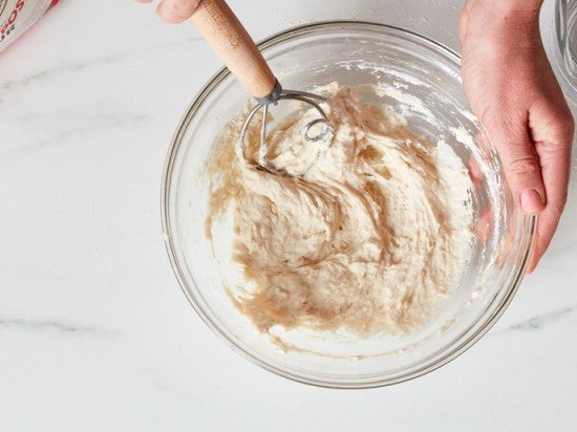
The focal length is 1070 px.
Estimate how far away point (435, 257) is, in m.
0.697
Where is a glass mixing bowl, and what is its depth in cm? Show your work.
Location: (430, 119)
Opposite edges: (320, 24), (383, 383)
Apparent size = √((383 - 320)² + (383 - 24)²) = 364 px
Real size ≈ 23.5 cm
Distance = focal length · real size / apparent size = 1070 · 23.5 / 364 = 69.1 cm
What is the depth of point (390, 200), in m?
0.704
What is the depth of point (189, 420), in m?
0.684
